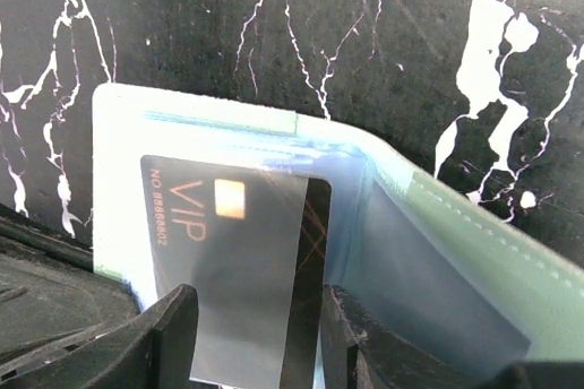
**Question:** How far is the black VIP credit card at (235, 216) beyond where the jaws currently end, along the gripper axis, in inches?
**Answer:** 0.5 in

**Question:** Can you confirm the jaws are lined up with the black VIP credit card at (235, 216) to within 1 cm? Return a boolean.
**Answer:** false

